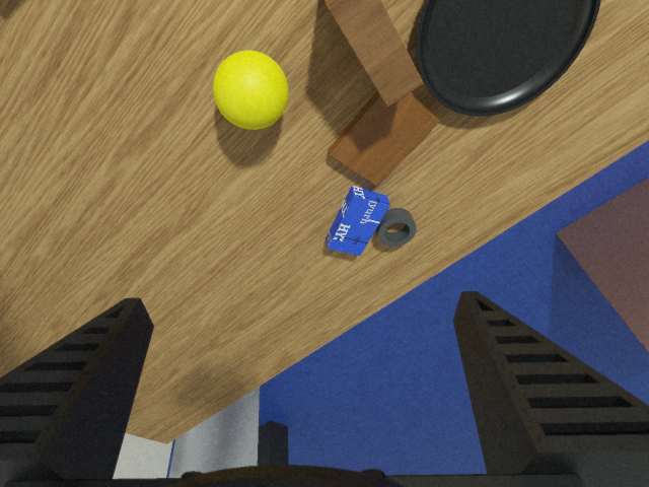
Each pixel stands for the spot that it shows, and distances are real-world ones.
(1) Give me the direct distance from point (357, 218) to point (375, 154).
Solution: ~84 mm
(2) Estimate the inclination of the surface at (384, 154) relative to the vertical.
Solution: ~90°
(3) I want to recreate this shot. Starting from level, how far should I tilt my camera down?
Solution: ~48°
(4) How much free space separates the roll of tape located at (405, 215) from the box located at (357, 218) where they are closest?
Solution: ~5 mm
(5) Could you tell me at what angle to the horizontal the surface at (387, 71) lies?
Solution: ~0°
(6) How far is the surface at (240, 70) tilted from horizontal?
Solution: ~52°
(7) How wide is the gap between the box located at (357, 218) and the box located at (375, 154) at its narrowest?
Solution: ~16 mm
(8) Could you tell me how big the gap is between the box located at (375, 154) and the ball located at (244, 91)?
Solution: ~75 mm
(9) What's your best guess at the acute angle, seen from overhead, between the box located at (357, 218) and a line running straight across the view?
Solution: ~69°
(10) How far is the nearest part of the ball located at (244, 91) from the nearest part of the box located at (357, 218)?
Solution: ~131 mm
